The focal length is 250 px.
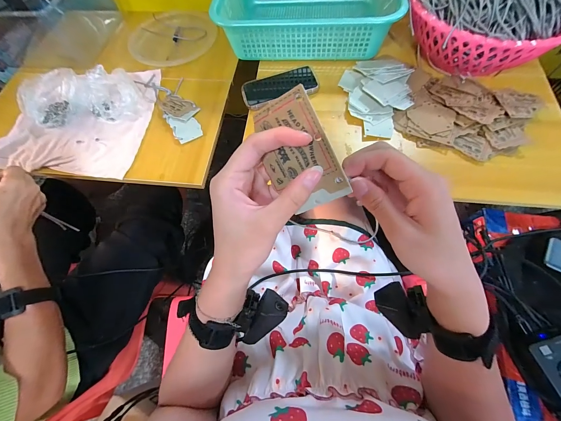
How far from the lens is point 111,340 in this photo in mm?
494

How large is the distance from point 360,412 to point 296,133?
239 mm

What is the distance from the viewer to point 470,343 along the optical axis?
21.8 cm

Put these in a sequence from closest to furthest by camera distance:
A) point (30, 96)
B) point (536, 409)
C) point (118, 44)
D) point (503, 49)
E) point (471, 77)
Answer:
point (536, 409)
point (503, 49)
point (471, 77)
point (30, 96)
point (118, 44)

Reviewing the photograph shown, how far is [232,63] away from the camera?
0.644 meters

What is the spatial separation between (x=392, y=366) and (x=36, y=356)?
1.525 ft

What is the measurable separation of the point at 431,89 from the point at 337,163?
1.542 feet

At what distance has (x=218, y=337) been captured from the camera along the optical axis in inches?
9.59

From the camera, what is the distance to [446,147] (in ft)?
1.493

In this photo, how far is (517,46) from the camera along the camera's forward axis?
1.395 feet

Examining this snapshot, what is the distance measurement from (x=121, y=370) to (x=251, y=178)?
601mm

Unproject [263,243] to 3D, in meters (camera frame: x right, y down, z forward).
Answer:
(-0.013, 0.025, 0.190)

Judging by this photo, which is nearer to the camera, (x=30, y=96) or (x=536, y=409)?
(x=536, y=409)

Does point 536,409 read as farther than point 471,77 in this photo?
No

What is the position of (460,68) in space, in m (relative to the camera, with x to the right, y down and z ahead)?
(0.354, -0.279, 0.493)

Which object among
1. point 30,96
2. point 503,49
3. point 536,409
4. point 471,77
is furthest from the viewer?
point 30,96

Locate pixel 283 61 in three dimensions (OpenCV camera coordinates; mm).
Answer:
(6, -346, 586)

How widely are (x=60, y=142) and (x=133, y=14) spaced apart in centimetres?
52.8

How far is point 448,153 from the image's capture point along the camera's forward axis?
0.455 meters

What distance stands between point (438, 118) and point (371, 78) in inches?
5.95

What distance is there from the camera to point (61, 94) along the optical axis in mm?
625

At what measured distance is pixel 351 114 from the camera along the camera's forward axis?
495 mm
